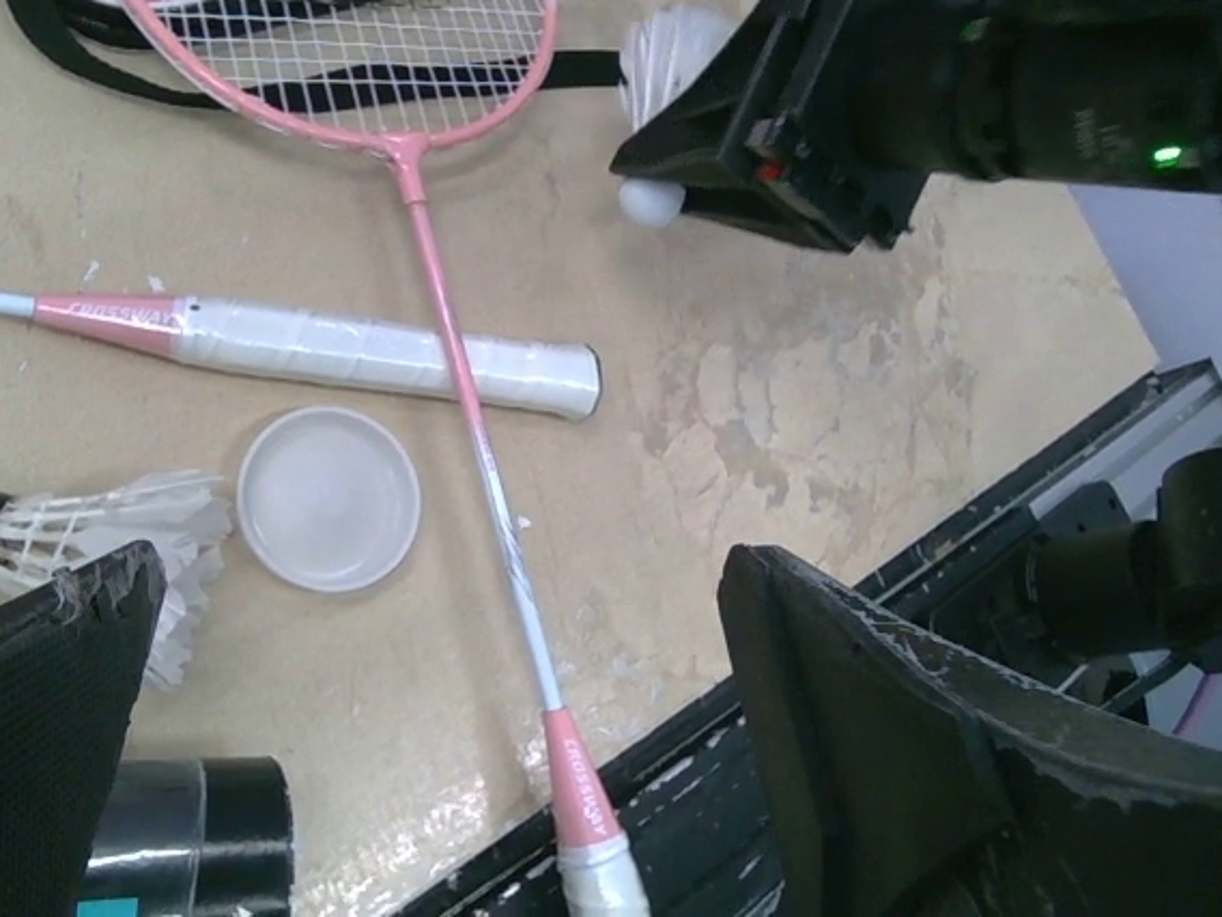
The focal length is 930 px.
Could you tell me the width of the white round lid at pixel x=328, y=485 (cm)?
6.5 centimetres.
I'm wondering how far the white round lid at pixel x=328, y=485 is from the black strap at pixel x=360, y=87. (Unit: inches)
6.7 inches.
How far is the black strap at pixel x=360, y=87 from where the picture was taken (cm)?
38.6 centimetres.
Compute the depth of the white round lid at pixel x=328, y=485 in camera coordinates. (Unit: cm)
33.3 centimetres.
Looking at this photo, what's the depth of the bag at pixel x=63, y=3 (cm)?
32.9 centimetres.
